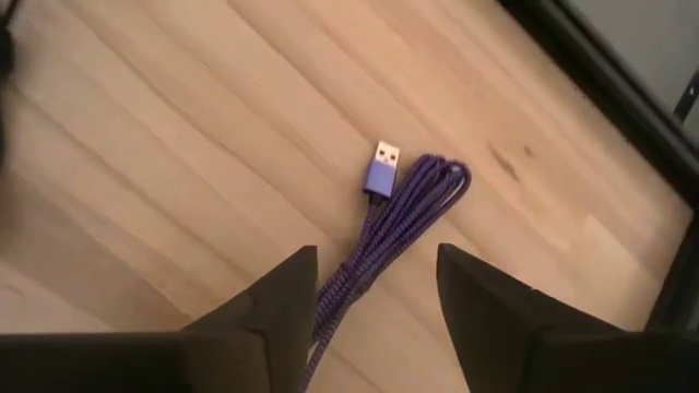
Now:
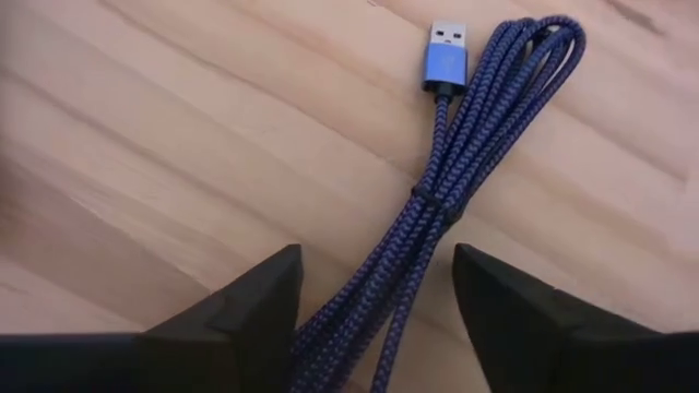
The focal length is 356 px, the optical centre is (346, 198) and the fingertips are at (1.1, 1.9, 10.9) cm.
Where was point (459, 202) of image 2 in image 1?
[369, 279]
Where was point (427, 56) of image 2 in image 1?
[369, 169]
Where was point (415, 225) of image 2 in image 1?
[339, 291]
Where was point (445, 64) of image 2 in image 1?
[380, 179]
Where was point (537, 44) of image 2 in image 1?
[442, 177]
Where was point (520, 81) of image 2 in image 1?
[426, 200]
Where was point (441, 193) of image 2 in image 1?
[359, 271]
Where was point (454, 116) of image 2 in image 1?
[379, 216]
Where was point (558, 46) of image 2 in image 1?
[453, 185]
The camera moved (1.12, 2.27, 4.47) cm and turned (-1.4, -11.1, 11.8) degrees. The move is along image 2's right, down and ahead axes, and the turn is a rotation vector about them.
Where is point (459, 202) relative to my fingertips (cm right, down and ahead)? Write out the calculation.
In image 1: (369, 279)
Lens distortion: small
Corrected for the turn = (369, 279) rotated by (1.4, 11.1, -11.8) degrees = (455, 259)
Disparity in y = 259 - 202 = 57 px
Pixels from centre = 259 - 198 = 61 px
Depth = (focal length * move down - pixels from centre * move ahead) / disparity = (356 * 2.27 - 61 * 4.47) / 57 = (808.12 - 272.67) / 57 = 535.45 / 57 = 9.4 cm
Right of the camera = (x - centre x) * depth / focal length = (459 - 346) * 9.4 / 356 = 3.0 cm
Down from the camera = (y - centre y) * depth / focal length = (202 - 198) * 9.4 / 356 = 0.1 cm
Offset = (right, down, depth) - fingertips = (3.0, 0.1, 9.4) - (1.1, 1.9, 10.9) = (1.9, -1.8, -1.5) cm
Would closing now pinch that exact spot? no
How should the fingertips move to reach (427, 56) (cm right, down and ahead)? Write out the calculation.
In image 1: (369, 169)
Lens distortion: small
Corrected for the turn = (369, 169) rotated by (1.4, 11.1, -11.8) degrees = (432, 148)
Disparity in y = 148 - 56 = 92 px
Pixels from centre = 148 - 198 = -50 px
Depth = (focal length * move down - pixels from centre * move ahead) / disparity = (356 * 2.27 - (-50) * 4.47) / 92 = (808.12 - (-223.5)) / 92 = 1031.62 / 92 = 11.2 cm
Right of the camera = (x - centre x) * depth / focal length = (427 - 346) * 11.2 / 356 = 2.5 cm
Down from the camera = (y - centre y) * depth / focal length = (56 - 198) * 11.2 / 356 = -4.5 cm
Offset = (right, down, depth) - fingertips = (2.5, -4.5, 11.2) - (1.1, 1.9, 10.9) = (1.4, -6.4, 0.3) cm
Would closing now pinch that exact spot? no
